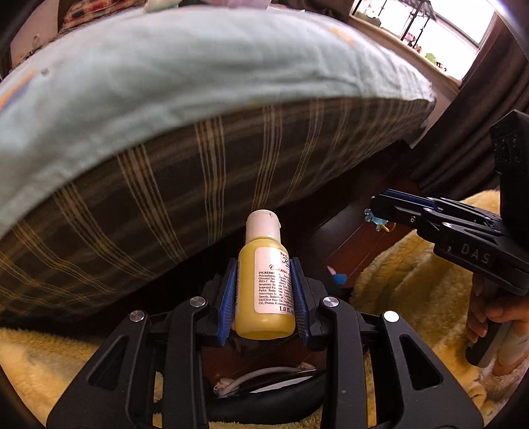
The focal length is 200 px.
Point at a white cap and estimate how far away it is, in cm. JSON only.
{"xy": [263, 222], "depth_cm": 12.8}
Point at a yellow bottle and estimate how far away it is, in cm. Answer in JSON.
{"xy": [265, 300], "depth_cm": 8.0}
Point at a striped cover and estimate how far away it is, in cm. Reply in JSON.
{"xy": [168, 197], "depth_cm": 9.9}
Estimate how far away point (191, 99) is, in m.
0.076
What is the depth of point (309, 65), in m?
0.105
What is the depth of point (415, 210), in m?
0.107
